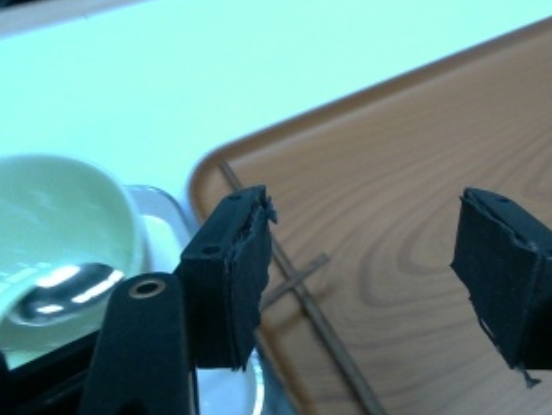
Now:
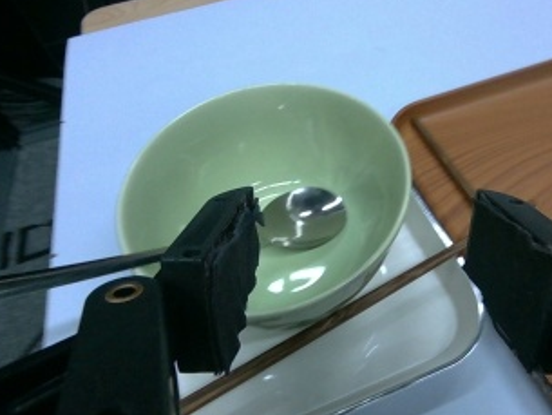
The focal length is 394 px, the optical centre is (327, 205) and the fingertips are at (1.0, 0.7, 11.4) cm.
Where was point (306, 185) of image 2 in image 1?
[75, 263]
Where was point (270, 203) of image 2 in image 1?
[22, 300]
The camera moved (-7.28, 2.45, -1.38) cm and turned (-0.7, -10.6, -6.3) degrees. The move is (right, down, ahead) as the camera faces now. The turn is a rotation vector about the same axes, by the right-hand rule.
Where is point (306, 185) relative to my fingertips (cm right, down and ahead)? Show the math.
In image 1: (75, 263)
Lens distortion: small
Without the rotation = (75, 263) rotated by (0.7, 10.6, 6.3) degrees = (164, 231)
Disparity in x = 164 - 306 = -142 px
Pixels from centre = 164 - 327 = -163 px
Depth = (focal length * move right - pixels from centre * move ahead) / disparity = (394 * (-7.28) - (-163) * (-1.38)) / (-142) = (-2868.32 - 224.94) / (-142) = -3093.26 / (-142) = 21.8 cm
Right of the camera = (x - centre x) * depth / focal length = (306 - 327) * 21.8 / 394 = -1.2 cm
Down from the camera = (y - centre y) * depth / focal length = (185 - 205) * 21.8 / 394 = -1.1 cm
Offset = (right, down, depth) - fingertips = (-1.2, -1.1, 21.8) - (1.0, 0.7, 11.4) = (-2.2, -1.8, 10.4) cm
Between the fingers? no
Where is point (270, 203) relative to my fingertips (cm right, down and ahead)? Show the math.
In image 1: (22, 300)
Lens distortion: small
Without the rotation = (22, 300) rotated by (0.7, 10.6, 6.3) degrees = (118, 258)
Disparity in x = 118 - 270 = -152 px
Pixels from centre = 118 - 327 = -209 px
Depth = (focal length * move right - pixels from centre * move ahead) / disparity = (394 * (-7.28) - (-209) * (-1.38)) / (-152) = (-2868.32 - 288.42) / (-152) = -3156.74 / (-152) = 20.8 cm
Right of the camera = (x - centre x) * depth / focal length = (270 - 327) * 20.8 / 394 = -3.0 cm
Down from the camera = (y - centre y) * depth / focal length = (203 - 205) * 20.8 / 394 = -0.1 cm
Offset = (right, down, depth) - fingertips = (-3.0, -0.1, 20.8) - (1.0, 0.7, 11.4) = (-4.0, -0.8, 9.4) cm
Between the fingers? no
